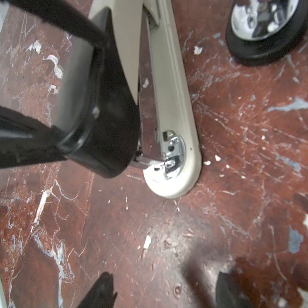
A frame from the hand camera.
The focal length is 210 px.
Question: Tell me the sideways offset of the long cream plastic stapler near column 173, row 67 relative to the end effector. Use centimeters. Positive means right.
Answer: 0.9

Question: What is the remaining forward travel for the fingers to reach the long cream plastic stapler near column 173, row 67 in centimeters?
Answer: 7.6

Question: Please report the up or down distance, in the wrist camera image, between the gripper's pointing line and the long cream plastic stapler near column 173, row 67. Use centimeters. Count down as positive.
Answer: -7.6

